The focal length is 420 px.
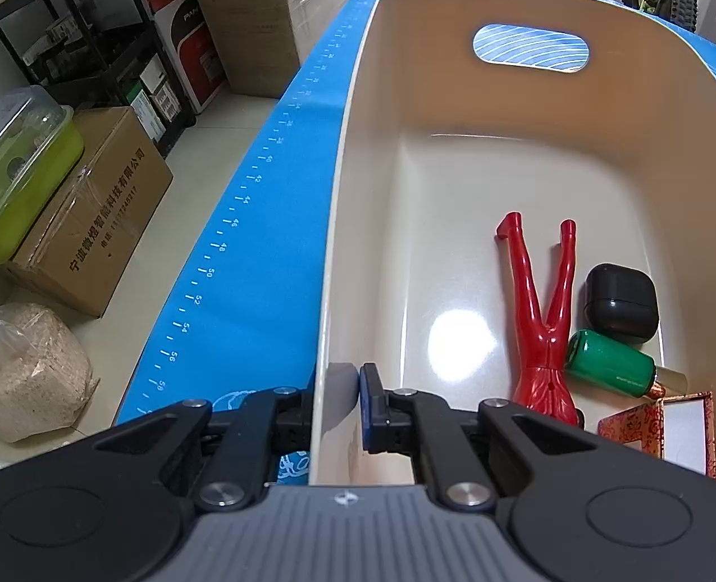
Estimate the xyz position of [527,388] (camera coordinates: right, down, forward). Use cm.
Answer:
(8.2, 4.7, 18.8)

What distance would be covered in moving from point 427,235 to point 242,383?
138 mm

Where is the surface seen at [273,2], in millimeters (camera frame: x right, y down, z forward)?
(-175, -607, 721)

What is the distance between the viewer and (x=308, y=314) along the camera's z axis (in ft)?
0.778

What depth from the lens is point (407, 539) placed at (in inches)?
1.91

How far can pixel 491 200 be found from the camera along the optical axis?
0.844 feet

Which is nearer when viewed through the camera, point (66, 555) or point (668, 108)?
point (66, 555)

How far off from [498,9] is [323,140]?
158 millimetres

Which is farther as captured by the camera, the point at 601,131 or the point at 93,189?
the point at 93,189

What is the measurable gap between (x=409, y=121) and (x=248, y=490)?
26.4 centimetres

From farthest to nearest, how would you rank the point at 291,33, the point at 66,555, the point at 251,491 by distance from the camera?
the point at 291,33, the point at 251,491, the point at 66,555

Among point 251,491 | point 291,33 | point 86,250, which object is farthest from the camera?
point 291,33

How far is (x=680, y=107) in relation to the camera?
0.185 metres

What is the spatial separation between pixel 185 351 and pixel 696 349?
301 millimetres

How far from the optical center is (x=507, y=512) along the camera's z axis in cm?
5.3

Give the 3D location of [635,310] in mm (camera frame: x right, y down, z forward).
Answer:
(151, 12, 192)

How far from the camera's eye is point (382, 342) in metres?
0.212

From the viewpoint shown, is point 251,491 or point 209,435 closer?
point 251,491

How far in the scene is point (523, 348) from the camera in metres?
0.201

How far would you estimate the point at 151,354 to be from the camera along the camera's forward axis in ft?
0.764

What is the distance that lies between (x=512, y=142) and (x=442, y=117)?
0.179 ft

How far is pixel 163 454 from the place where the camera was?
2.51 inches

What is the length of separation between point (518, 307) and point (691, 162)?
0.149 m
